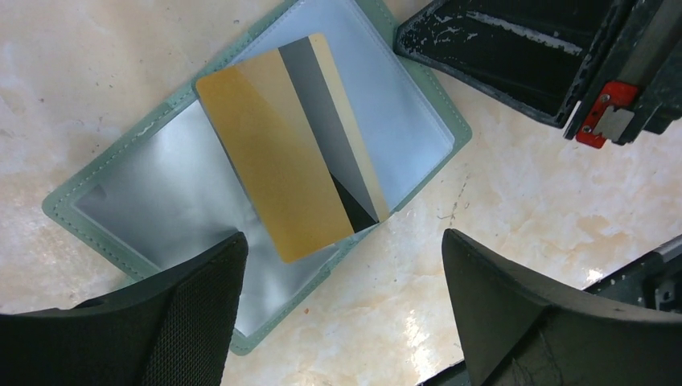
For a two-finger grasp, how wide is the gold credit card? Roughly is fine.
6 cm
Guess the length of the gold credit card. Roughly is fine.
8 cm
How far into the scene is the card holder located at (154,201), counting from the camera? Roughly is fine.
14 cm
